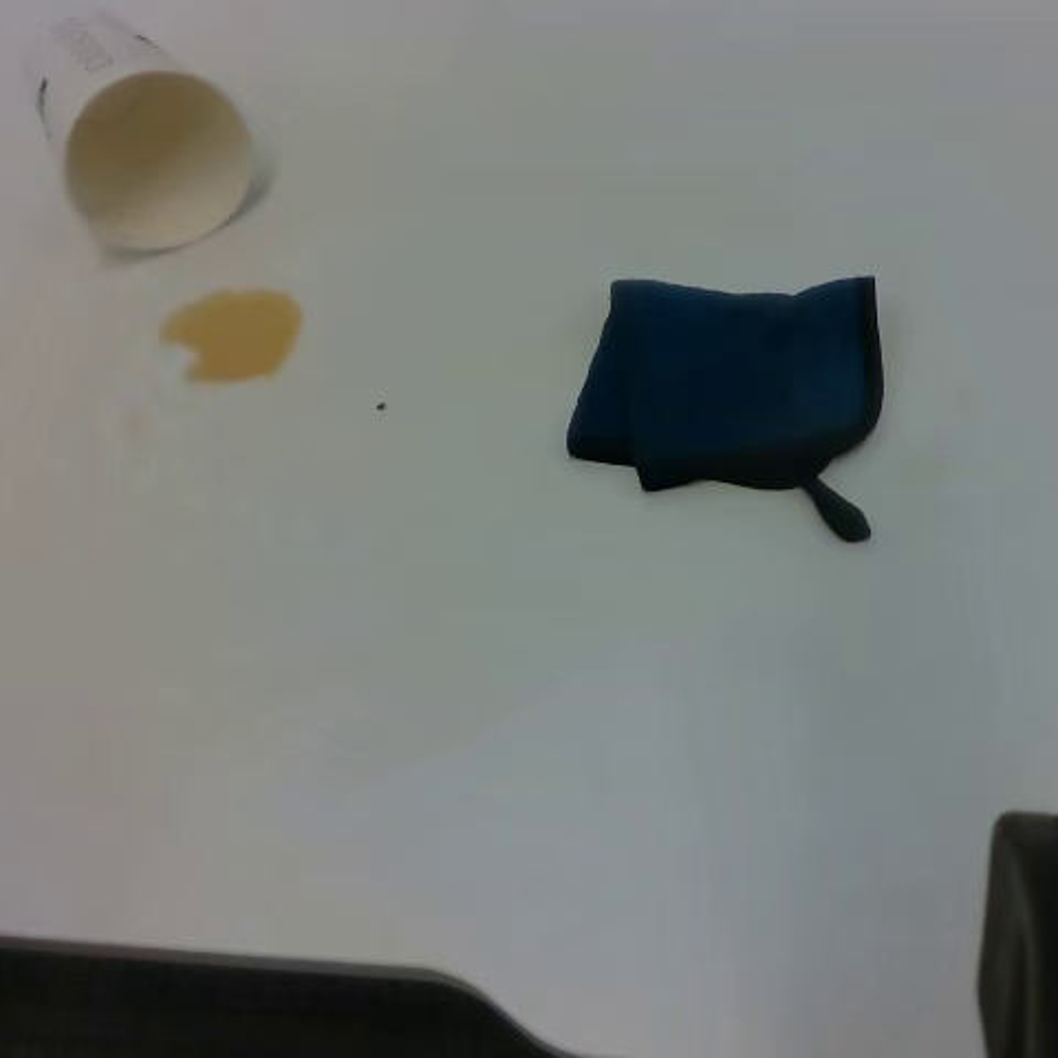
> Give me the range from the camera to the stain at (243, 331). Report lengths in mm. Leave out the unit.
640
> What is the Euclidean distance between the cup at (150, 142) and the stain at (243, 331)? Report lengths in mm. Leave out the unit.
111
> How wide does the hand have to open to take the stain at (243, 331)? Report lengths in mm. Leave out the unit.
65
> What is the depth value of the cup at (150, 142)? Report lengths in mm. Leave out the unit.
663
